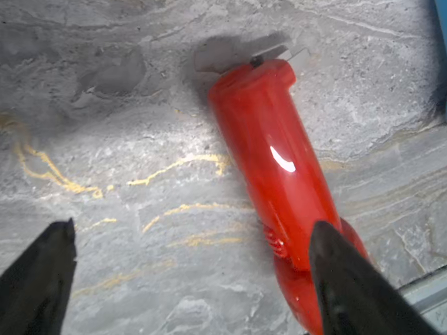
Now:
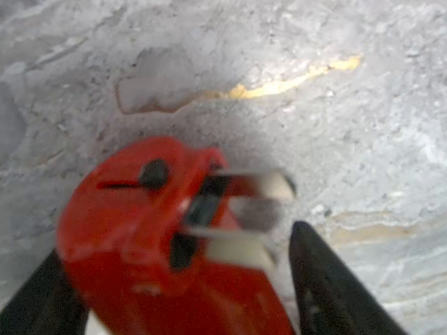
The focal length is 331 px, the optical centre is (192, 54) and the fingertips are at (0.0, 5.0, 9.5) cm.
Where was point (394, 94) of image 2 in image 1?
[335, 78]
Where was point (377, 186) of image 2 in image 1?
[326, 134]
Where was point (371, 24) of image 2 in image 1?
[323, 38]
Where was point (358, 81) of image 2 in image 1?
[316, 68]
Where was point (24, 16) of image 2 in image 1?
[156, 12]
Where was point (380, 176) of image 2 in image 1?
[328, 127]
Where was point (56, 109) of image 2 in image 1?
[163, 64]
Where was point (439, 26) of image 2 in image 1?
[357, 44]
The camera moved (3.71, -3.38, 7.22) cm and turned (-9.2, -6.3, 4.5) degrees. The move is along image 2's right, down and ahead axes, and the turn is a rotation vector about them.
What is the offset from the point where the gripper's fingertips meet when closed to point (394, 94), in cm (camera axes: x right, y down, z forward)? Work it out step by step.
In image 1: (335, 78)
Lens distortion: small
Without the rotation = (335, 78) rotated by (9.2, 6.3, -4.5) degrees = (381, 11)
Parallax in y = 11 - 94 = -83 px
Pixels from centre = 11 - 54 = -43 px
Depth = (focal length · move down - pixels from centre · move ahead) / parallax = (331 · (-3.38) - (-43) · 7.22) / (-83) = (-1118.78 - (-310.46)) / (-83) = -808.32 / (-83) = 9.7 cm
Right of the camera = (x - centre x) · depth / focal length = (394 - 192) · 9.7 / 331 = 5.9 cm
Down from the camera = (y - centre y) · depth / focal length = (94 - 54) · 9.7 / 331 = 1.2 cm
Offset = (right, down, depth) - fingertips = (5.9, 1.2, 9.7) - (0.0, 5.0, 9.5) = (5.9, -3.8, 0.2) cm
Between the fingers? no
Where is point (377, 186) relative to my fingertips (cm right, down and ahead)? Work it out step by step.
In image 1: (326, 134)
Lens distortion: small
Without the rotation = (326, 134) rotated by (9.2, 6.3, -4.5) degrees = (371, 70)
Parallax in y = 70 - 186 = -116 px
Pixels from centre = 70 - 54 = 16 px
Depth = (focal length · move down - pixels from centre · move ahead) / parallax = (331 · (-3.38) - 16 · 7.22) / (-116) = (-1118.78 - 115.52) / (-116) = -1234.3 / (-116) = 10.6 cm
Right of the camera ≈ 5.9 cm
Down from the camera ≈ 4.0 cm
Offset = (right, down, depth) - fingertips = (5.9, 4.0, 10.6) - (0.0, 5.0, 9.5) = (5.9, -1.0, 1.1) cm
Between the fingers? no
